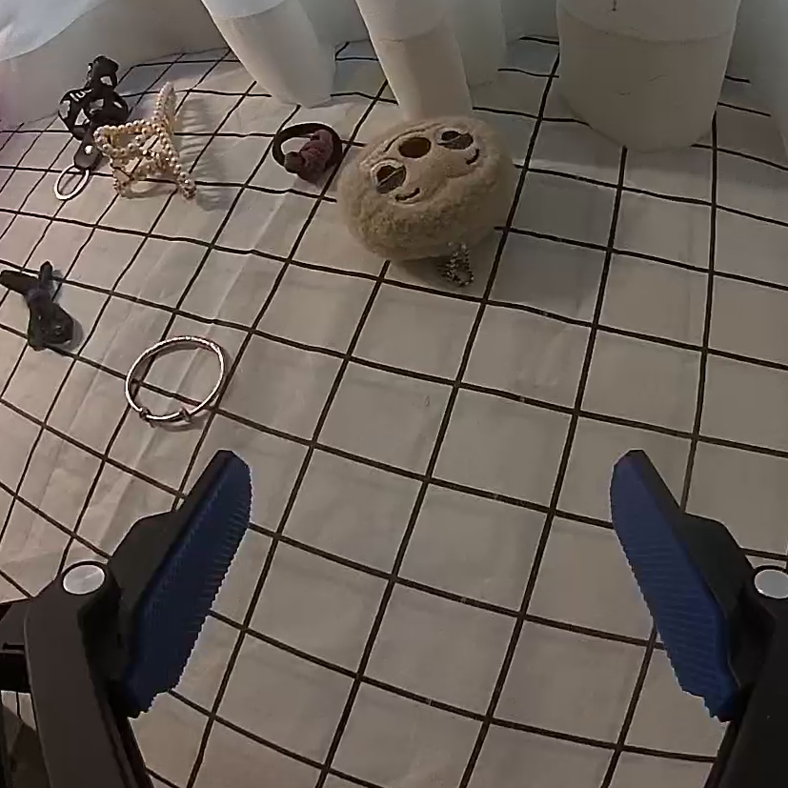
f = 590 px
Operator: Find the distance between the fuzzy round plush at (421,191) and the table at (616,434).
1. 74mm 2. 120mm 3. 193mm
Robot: 2
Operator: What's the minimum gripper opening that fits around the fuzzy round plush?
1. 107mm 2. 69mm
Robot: 2
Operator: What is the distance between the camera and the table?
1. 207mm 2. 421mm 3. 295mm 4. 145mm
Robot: 1
